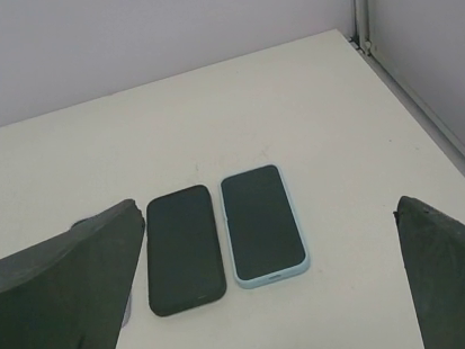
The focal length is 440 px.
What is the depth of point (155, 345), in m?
0.390
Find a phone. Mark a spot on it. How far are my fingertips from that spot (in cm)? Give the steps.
Where the fingertips would meet: at (269, 208), depth ≈ 14.9 cm
Phone: at (268, 249), depth ≈ 43.1 cm
Forward = object depth - fingertip depth = 43.1 - 14.9 = 28.2 cm
Right of the fingertips ≈ -0.4 cm
Down from the fingertips ≈ 7.3 cm
Total distance = √(forward² + right² + down²) = √(28.2² + (-0.4)² + 7.3²) = 29.1 cm
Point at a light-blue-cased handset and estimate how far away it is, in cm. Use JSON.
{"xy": [278, 275], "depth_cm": 41.2}
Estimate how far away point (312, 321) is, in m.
0.380
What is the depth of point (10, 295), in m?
0.076
